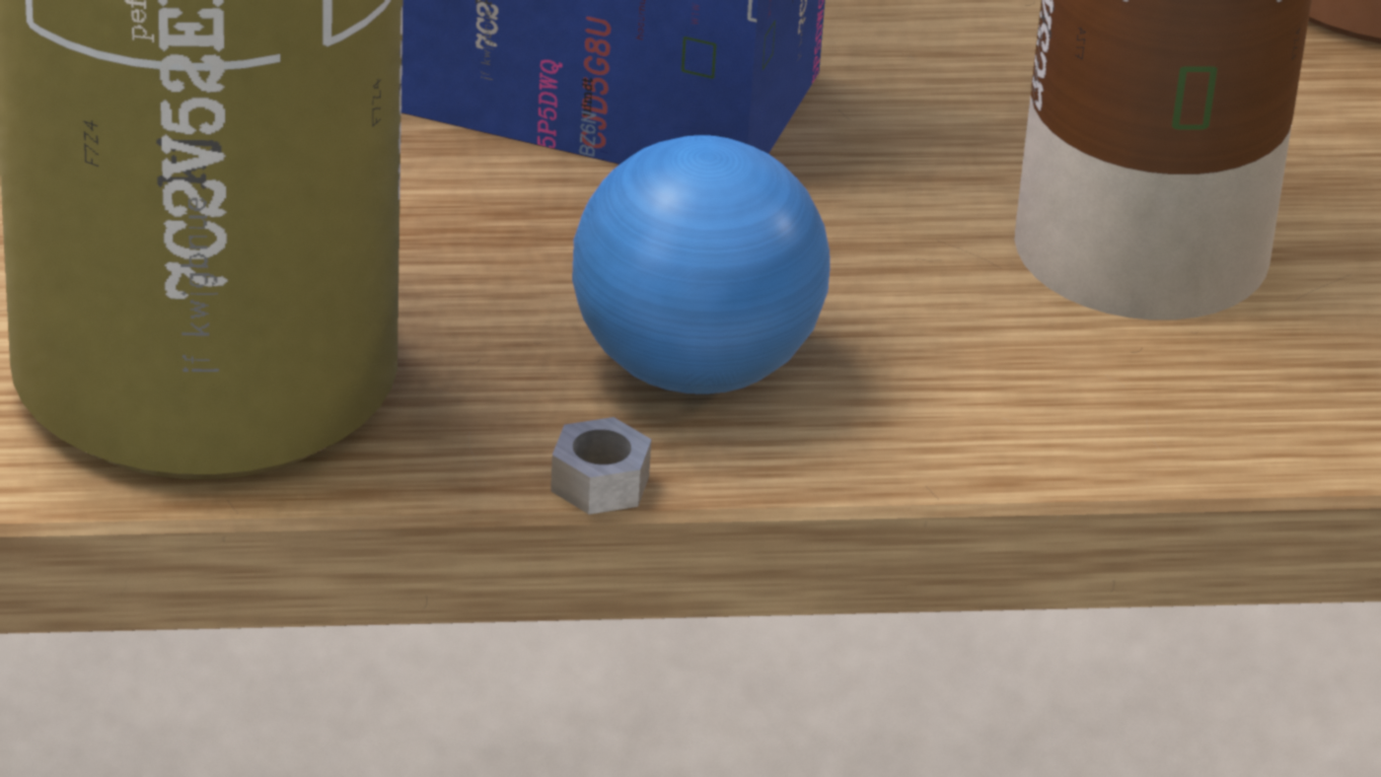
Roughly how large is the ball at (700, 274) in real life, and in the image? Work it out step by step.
Physical size ≈ 5.6 cm
Edge pixels: (696, 392), (706, 136)
Apparent size = sqrt((706 - 696)^2 + (392 - 136)^2) = 256 px
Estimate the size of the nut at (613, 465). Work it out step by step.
Physical size ≈ 2.1 cm
Edge pixels: (551, 463), (649, 467)
Apparent size = sqrt((649 - 551)^2 + (467 - 463)^2) = 98 px
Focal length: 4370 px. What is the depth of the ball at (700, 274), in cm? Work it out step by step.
Distance from the camera = focal length * physical size / apparent size = 4370 * 5.6 / 256 = 95.6 cm
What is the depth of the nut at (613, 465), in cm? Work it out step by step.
Distance from the camera = focal length * physical size / apparent size = 4370 * 2.1 / 98 = 93.6 cm
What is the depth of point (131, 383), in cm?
91.3
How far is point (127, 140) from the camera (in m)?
0.877
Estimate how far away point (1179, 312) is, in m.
1.000
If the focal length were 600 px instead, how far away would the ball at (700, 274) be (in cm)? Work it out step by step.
Distance from the camera = focal length * physical size / apparent size = 600 * 5.6 / 256 = 13.1 cm
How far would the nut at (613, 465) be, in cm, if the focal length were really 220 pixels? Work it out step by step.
Distance from the camera = focal length * physical size / apparent size = 220 * 2.1 / 98 = 4.7 cm
